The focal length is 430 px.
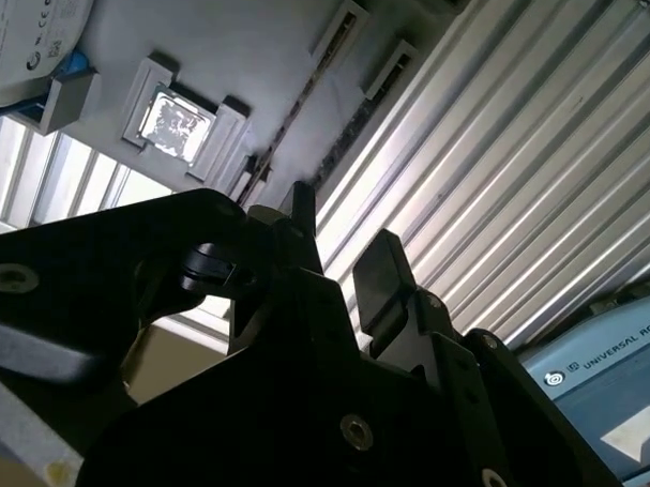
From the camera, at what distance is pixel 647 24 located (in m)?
0.245

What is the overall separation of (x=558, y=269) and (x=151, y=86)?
0.319 metres

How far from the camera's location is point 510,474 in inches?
2.67

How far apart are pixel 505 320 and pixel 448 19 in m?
0.244

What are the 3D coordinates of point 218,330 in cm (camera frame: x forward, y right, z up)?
(35.8, -9.0, -7.3)

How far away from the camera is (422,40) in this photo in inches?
9.52

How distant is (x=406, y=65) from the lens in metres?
0.227

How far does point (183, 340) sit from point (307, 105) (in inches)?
9.06

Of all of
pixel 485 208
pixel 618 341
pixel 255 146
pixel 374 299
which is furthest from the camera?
pixel 618 341

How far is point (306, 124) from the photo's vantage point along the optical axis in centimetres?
26.3

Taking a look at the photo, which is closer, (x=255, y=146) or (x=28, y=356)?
(x=28, y=356)

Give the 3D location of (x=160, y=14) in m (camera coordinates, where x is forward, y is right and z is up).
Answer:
(0.230, -0.091, 0.126)

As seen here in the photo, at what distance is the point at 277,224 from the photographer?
116 millimetres

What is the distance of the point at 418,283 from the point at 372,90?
0.163 m

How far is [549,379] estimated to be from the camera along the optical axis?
351mm

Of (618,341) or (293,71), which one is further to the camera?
(618,341)

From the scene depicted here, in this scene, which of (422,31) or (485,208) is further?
(485,208)

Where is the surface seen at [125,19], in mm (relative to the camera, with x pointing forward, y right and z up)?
(231, -110, 124)

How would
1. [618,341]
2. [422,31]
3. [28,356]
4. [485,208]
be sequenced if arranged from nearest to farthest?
[28,356], [422,31], [485,208], [618,341]

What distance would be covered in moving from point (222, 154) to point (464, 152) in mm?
159

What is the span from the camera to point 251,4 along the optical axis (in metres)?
0.229

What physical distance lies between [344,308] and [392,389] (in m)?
0.018

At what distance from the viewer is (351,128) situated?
0.265 meters
